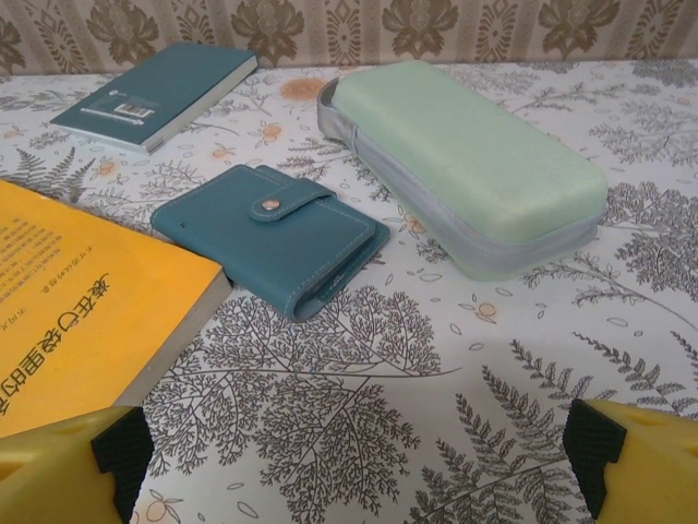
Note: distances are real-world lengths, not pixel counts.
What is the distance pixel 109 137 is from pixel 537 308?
0.301 metres

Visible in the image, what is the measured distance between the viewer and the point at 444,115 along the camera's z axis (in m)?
0.235

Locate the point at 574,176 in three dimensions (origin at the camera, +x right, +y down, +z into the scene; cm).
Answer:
(10.1, -3.9, 19.3)

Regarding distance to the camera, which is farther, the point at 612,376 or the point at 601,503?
the point at 612,376

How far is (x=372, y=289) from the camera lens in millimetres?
214

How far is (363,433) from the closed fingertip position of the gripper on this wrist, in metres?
0.081

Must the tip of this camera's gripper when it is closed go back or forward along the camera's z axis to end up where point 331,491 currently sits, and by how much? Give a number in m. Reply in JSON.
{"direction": "forward", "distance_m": 0.061}

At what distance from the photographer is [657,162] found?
272 millimetres

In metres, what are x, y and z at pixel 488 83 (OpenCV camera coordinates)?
(0.112, -0.147, 0.349)

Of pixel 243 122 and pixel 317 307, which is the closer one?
pixel 317 307

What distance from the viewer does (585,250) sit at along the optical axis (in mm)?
225

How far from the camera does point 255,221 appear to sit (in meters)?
0.222

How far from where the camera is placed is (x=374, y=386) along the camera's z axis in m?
0.180

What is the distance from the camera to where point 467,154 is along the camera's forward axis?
0.211 m

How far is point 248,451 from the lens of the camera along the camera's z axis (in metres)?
0.165

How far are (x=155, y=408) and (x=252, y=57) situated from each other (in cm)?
31.2

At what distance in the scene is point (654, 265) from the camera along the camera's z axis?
0.216m

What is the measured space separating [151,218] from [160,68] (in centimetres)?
20.4

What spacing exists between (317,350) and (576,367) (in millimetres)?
113

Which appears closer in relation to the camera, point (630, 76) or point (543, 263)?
point (543, 263)

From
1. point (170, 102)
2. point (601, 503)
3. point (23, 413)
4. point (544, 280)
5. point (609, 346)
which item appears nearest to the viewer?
point (601, 503)

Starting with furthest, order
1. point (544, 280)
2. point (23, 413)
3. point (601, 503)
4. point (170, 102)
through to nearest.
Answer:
point (170, 102), point (544, 280), point (23, 413), point (601, 503)

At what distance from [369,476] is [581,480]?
0.284ft

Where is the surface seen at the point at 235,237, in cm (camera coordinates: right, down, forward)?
(-5.9, -1.2, 21.3)

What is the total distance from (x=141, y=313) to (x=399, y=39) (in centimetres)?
34.7

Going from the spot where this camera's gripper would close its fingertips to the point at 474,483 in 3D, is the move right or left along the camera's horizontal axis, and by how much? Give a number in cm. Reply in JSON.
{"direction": "right", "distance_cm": 4.4}

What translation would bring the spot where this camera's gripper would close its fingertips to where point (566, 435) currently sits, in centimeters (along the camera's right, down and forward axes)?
(4.7, 0.3, 0.1)
